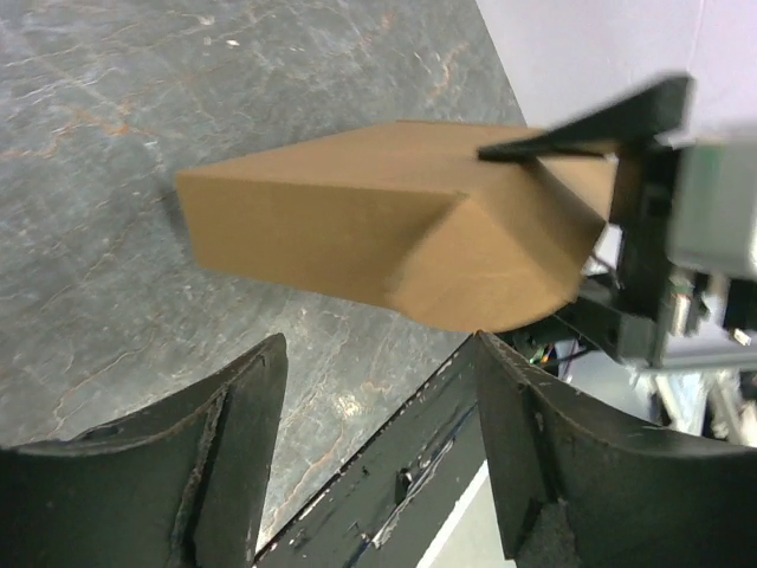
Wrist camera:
What's the distance from the claw tips to the cardboard at 385,215?
A) 7.9 cm
B) 0.9 cm
C) 1.9 cm
D) 3.8 cm

A

